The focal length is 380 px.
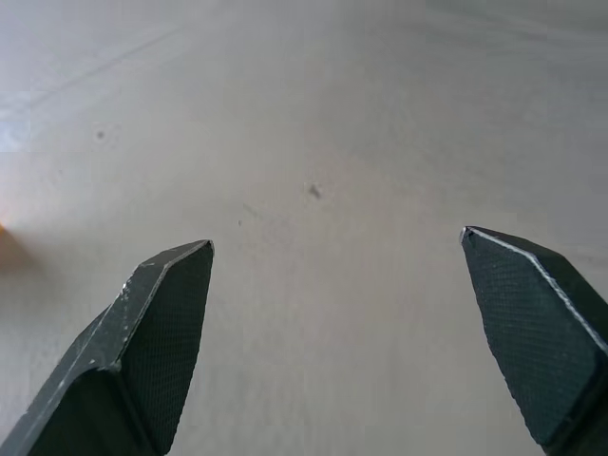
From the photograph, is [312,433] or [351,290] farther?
[351,290]

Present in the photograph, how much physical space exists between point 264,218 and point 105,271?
7.9 cm

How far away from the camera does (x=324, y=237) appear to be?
0.617 feet

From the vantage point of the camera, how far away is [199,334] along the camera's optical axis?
0.09m

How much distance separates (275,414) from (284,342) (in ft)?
0.09

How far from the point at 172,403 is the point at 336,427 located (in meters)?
0.08

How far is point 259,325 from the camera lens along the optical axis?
0.15 meters

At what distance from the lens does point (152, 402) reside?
6.6 cm

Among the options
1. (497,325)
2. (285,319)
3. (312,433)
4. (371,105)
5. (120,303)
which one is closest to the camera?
(120,303)

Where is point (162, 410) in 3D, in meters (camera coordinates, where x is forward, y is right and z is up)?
(0.069, -0.026, -0.034)

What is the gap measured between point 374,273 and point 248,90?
181mm

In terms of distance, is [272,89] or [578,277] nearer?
[578,277]

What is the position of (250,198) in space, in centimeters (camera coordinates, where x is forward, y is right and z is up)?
(20.6, -2.9, 1.6)

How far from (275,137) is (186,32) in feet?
0.60

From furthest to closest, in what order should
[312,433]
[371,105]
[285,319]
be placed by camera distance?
[371,105]
[285,319]
[312,433]

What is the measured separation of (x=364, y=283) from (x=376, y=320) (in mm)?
19

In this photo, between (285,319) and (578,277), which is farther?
(285,319)

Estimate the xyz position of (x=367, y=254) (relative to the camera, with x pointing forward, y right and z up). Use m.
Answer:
(0.182, 0.030, -0.013)

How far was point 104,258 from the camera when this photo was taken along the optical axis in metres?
0.18

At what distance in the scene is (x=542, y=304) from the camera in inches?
2.73

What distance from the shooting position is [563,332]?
0.06m

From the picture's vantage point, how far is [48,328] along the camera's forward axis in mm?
152

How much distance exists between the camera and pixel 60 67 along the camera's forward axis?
299 millimetres
